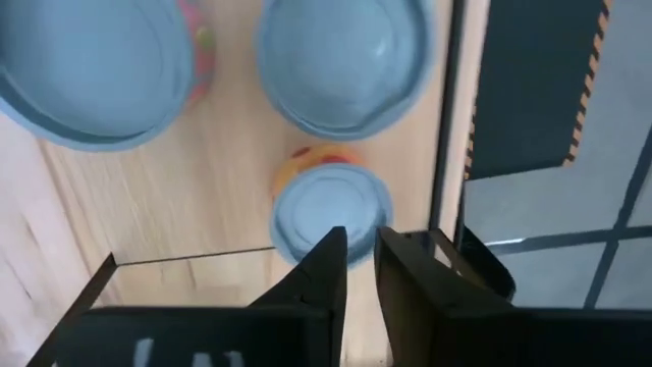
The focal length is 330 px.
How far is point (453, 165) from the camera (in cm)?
24.6
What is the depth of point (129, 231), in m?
0.189
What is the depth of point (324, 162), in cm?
17.3
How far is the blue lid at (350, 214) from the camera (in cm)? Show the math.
True size ≈ 6.7 cm
Edges: (273, 211), (393, 217)
Size in pixels = √((393 - 273)² + (217 - 211)²) = 120 px
Depth = focal length × true size / size in pixels = 330 × 6.7 / 120 = 18.4 cm
